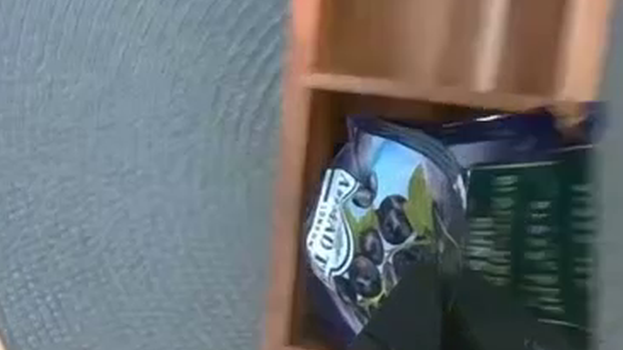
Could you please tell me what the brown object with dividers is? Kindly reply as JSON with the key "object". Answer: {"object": "wooden box with compartments"}
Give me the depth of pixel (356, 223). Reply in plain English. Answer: From the look of it, pixel (356, 223) is 5.4 in from the camera.
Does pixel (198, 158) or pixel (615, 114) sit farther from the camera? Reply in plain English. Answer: Checking pixel (198, 158) against pixel (615, 114), the farther from the camera turns out to be pixel (198, 158).
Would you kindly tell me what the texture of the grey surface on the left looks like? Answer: It has a fine, woven-looking texture with curving lines.
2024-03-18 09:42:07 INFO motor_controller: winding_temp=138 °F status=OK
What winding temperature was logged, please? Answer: 138 °F
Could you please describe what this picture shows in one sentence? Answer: A wooden box with compartments sits on a grey textured surface, holding a shiny Ahmad Tea sachet with dark berries on it beside a dark green packet with printed text.
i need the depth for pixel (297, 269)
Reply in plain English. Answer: In camera coordinates, pixel (297, 269) has a depth of 5.9 in.
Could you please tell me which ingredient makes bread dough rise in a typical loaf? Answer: Yeast
